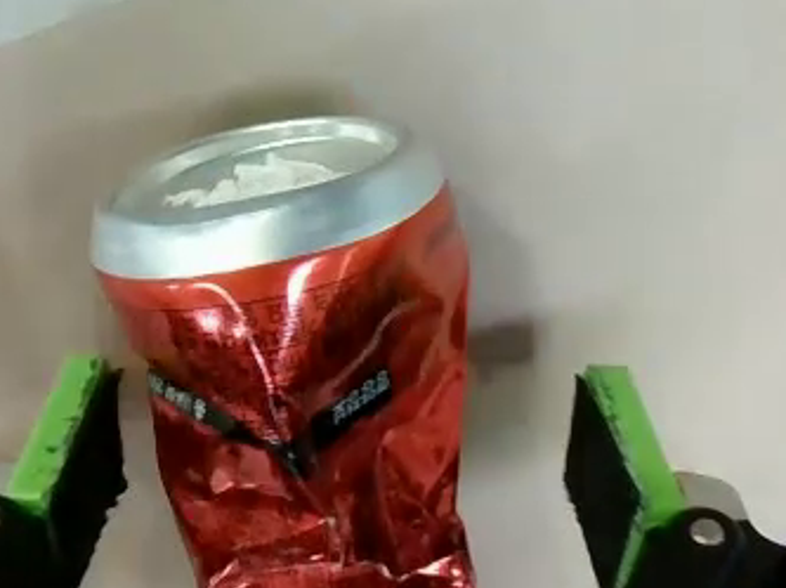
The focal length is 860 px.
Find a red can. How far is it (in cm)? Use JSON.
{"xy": [289, 301], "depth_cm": 10.5}
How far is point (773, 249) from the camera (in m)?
0.158
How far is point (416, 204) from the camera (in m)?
0.110
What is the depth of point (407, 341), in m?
0.113
